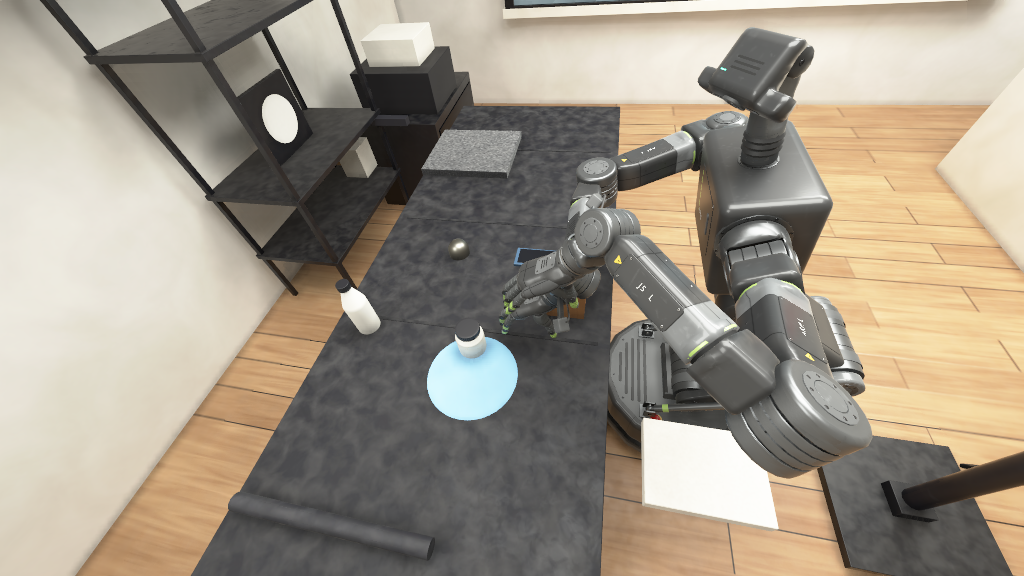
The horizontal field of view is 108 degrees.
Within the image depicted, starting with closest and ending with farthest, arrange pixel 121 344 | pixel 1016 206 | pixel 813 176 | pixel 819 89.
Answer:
pixel 813 176 < pixel 121 344 < pixel 1016 206 < pixel 819 89

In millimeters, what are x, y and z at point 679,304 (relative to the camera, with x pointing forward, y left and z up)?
(434, -192, -19)

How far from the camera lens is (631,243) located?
0.482m

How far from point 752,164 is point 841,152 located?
8.662 ft

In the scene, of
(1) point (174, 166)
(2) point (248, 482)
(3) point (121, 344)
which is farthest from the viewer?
(1) point (174, 166)

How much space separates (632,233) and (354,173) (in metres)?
2.128

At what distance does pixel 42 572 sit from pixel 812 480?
2672mm

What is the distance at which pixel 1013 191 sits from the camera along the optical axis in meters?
1.900

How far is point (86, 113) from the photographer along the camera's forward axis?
1272 millimetres

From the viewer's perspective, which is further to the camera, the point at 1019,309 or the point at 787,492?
the point at 1019,309

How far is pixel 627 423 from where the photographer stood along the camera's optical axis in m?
1.324

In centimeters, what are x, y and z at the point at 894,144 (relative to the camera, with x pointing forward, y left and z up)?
(255.1, -258.1, 96.8)

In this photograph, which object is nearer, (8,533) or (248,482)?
(248,482)

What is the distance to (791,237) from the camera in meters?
0.675

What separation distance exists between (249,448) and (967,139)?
406.4 centimetres

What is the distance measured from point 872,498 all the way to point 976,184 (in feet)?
6.670

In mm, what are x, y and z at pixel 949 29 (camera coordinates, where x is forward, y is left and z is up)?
(2480, -2870, 1696)

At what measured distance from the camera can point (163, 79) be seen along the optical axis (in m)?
1.483

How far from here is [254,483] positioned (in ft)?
2.619

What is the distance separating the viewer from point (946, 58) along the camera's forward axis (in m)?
2.595

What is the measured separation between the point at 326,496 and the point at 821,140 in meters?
3.489

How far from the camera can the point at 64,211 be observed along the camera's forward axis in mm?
1242

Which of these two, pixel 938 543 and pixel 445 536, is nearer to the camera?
pixel 445 536
